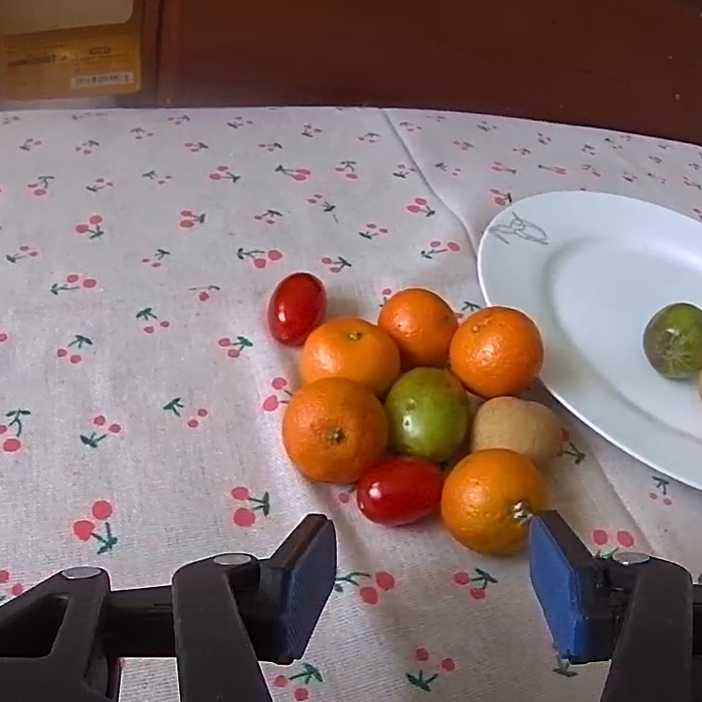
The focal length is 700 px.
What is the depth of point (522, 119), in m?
0.467
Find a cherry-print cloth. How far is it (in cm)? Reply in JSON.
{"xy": [32, 370], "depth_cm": 20.4}
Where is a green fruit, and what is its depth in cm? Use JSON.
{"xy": [678, 337], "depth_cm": 26.1}
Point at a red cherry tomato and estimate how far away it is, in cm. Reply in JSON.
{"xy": [399, 488], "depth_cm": 19.3}
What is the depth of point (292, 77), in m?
0.403
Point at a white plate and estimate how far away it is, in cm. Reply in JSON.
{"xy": [590, 266], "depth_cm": 32.1}
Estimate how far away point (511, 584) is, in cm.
19.3
